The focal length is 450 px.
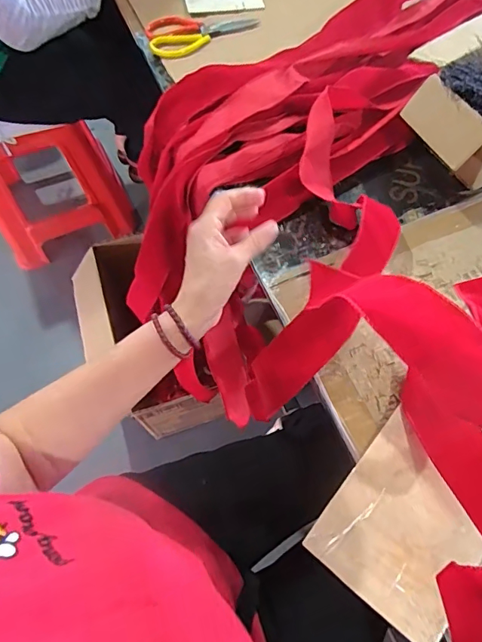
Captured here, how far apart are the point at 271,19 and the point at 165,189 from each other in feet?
1.32

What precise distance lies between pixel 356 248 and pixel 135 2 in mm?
798

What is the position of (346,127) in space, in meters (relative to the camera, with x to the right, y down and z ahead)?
(0.162, -0.291, 0.658)

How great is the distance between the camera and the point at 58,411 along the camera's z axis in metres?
0.42

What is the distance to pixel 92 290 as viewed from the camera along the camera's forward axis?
4.236 ft

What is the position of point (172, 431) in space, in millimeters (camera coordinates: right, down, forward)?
(-164, 277, 1164)

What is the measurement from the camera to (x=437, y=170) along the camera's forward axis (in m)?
0.64

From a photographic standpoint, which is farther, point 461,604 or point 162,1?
point 162,1

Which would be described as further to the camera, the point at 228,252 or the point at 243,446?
the point at 243,446

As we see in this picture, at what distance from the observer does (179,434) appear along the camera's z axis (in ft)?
3.97

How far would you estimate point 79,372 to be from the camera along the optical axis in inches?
16.77

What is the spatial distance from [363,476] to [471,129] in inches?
17.31

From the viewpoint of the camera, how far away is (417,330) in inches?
12.12

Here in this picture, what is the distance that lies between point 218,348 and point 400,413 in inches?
14.34

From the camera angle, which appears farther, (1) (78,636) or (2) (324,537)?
(2) (324,537)

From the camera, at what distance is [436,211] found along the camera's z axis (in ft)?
2.00

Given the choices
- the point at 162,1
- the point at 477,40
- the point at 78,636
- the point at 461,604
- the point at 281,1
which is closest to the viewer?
the point at 78,636

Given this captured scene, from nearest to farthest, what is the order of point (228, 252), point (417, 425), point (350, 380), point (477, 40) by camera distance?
point (228, 252) → point (417, 425) → point (350, 380) → point (477, 40)

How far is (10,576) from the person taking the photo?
9.86 inches

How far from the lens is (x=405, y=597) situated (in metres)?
0.42

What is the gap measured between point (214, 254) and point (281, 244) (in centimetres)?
21.5

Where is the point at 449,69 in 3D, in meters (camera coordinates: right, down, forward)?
(0.274, -0.328, 0.552)

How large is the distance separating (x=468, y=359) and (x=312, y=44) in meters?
0.68
